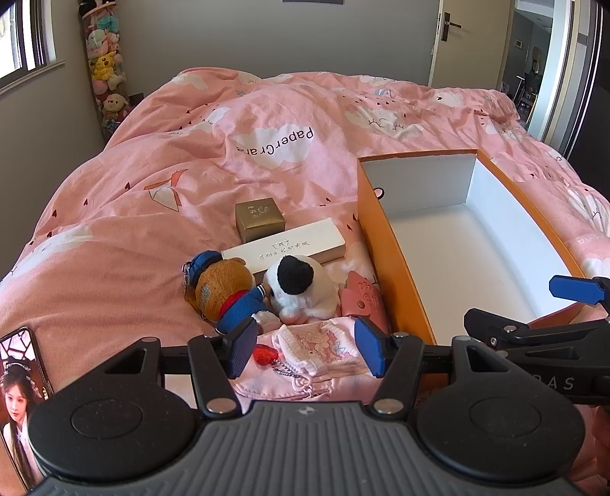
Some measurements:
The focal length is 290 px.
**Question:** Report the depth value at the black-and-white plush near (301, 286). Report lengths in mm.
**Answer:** About 262 mm.

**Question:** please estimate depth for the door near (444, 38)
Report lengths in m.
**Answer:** About 1.521 m.

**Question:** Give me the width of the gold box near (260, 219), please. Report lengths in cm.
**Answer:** About 6.5 cm.

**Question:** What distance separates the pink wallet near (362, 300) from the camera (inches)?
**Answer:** About 12.4 in.

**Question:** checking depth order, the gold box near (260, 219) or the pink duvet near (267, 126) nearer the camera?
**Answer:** The gold box.

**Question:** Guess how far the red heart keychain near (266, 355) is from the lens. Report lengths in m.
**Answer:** About 0.187 m.

